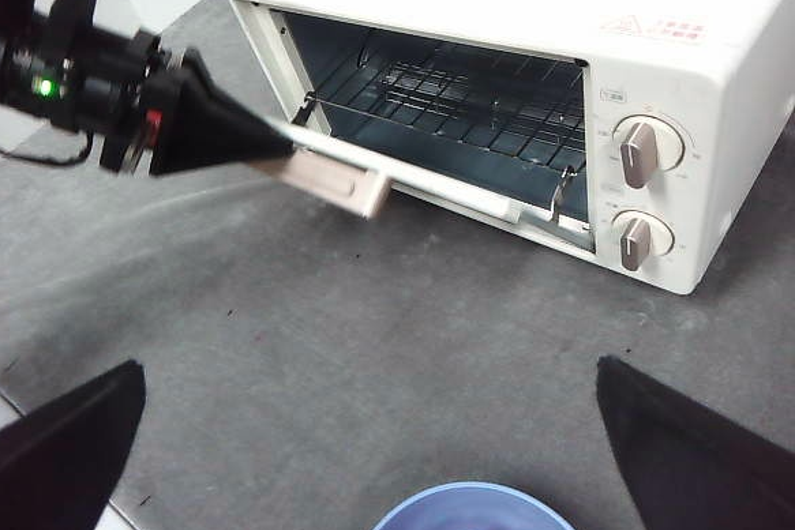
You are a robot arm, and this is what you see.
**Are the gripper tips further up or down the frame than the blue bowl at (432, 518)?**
up

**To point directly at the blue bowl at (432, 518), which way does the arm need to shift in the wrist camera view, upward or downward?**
down

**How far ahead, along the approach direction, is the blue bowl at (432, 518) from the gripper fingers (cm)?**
15.7

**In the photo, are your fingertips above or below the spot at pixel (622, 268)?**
below

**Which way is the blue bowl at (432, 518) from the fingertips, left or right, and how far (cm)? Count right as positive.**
+3.5

